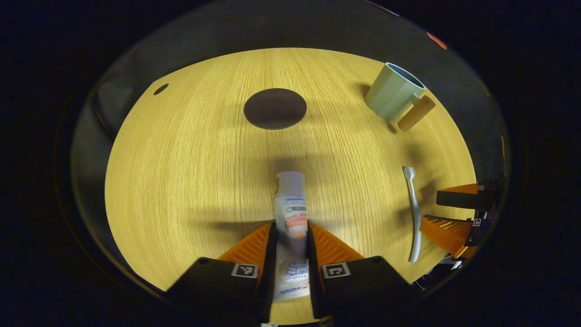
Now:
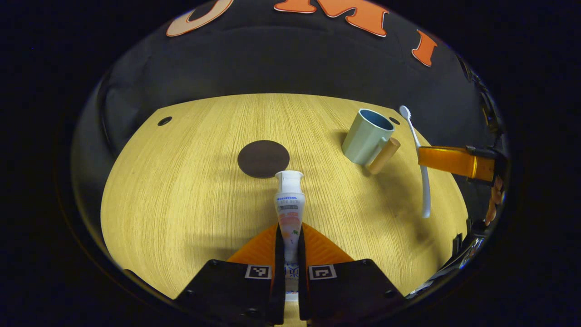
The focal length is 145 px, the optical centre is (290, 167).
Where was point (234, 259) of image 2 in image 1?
on the gripper
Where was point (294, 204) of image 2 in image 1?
moved
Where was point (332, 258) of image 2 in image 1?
on the gripper
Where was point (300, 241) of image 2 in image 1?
on the gripper
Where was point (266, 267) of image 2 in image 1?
on the gripper
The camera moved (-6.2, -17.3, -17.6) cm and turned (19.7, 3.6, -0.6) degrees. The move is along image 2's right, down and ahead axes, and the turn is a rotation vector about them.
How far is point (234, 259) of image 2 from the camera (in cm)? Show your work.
Match in image 1: it moves with the camera, so can't triangulate
Depth ≈ 7.2 cm
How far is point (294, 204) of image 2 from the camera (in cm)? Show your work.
Match in image 1: it moved, so can't triangulate
Depth ≈ 11.9 cm
